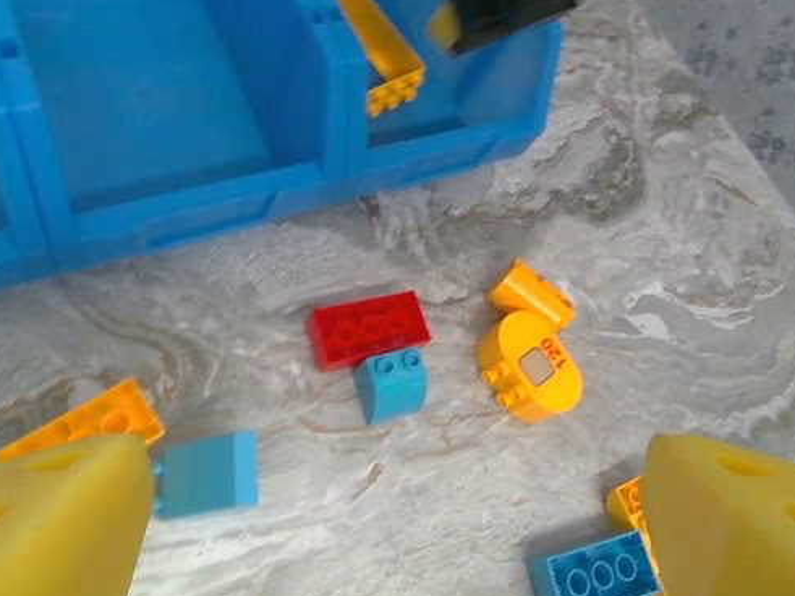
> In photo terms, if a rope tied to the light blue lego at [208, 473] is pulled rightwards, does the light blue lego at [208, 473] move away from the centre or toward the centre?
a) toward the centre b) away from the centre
a
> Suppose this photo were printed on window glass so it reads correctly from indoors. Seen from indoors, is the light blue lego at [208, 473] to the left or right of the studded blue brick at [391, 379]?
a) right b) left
b
